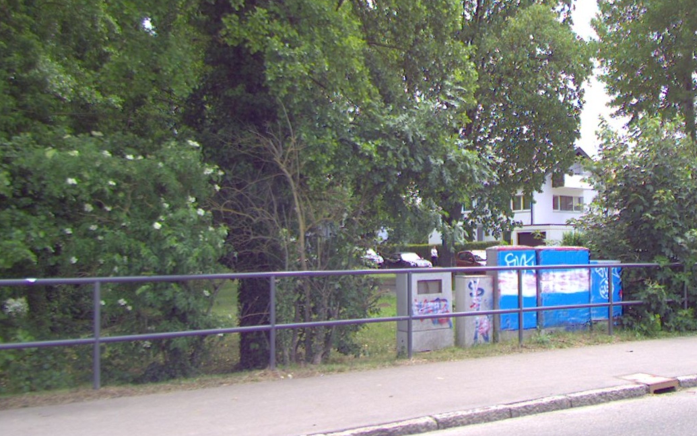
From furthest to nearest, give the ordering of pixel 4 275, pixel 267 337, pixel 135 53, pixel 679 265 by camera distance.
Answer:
pixel 679 265 → pixel 267 337 → pixel 135 53 → pixel 4 275

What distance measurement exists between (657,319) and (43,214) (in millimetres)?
9495

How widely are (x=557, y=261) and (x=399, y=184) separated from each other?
2886 millimetres

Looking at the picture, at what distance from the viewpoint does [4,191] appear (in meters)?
7.69

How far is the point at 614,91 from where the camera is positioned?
115ft

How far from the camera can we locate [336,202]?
944cm

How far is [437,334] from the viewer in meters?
9.57

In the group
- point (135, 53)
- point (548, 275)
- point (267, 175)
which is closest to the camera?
point (135, 53)

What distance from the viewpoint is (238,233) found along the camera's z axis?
28.6ft

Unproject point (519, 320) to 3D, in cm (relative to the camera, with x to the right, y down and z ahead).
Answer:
(270, 154, 1021)

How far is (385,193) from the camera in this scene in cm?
974

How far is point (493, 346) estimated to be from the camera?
30.5 feet

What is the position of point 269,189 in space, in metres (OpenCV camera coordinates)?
(-1.23, -0.44, 10.63)

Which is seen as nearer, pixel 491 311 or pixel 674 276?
pixel 491 311

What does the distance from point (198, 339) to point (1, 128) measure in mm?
3409

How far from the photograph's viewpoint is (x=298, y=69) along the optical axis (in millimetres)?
8164

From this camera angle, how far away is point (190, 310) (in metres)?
7.96

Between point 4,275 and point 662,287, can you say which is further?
point 662,287

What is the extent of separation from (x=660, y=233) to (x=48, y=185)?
31.2 feet

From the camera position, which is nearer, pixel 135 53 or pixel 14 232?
pixel 14 232

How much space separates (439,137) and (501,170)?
63.6ft

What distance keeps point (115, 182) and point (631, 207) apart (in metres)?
8.50

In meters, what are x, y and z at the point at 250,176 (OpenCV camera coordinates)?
(-1.43, -0.60, 10.03)
